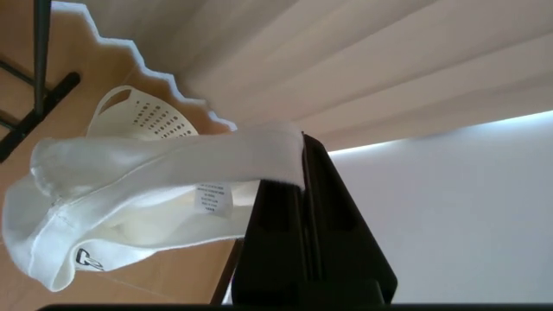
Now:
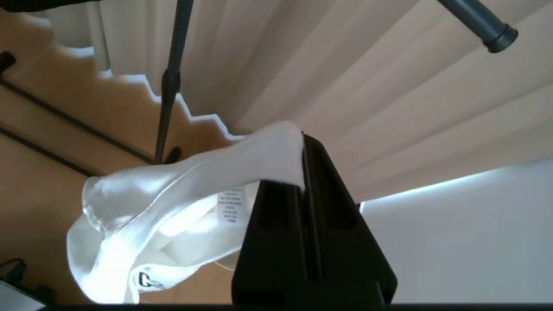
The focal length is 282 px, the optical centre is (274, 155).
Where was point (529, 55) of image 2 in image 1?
[457, 28]
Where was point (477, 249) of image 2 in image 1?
[376, 204]
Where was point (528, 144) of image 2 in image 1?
[436, 117]
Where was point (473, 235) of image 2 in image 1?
[376, 192]
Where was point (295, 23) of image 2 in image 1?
out of view
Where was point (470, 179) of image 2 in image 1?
[384, 143]
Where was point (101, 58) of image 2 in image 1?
out of view
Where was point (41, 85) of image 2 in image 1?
out of view
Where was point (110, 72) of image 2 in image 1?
out of view
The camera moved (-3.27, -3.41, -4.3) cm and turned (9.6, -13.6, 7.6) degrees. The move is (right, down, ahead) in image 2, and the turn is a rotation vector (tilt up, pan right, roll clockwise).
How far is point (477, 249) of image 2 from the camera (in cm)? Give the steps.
Match in image 1: (376, 204)
Lens distortion: small
Corrected for the turn = (376, 204) rotated by (-9.6, 13.6, -7.6) degrees = (478, 243)
Parallax in y = 243 - 249 = -6 px, too small to triangulate
Depth ~ 88.4 cm
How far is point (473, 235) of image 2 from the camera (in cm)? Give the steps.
Match in image 1: (376, 192)
Lens distortion: small
Corrected for the turn = (376, 192) rotated by (-9.6, 13.6, -7.6) degrees = (475, 229)
Parallax in y = 229 - 235 = -6 px, too small to triangulate
Depth ~ 91.5 cm
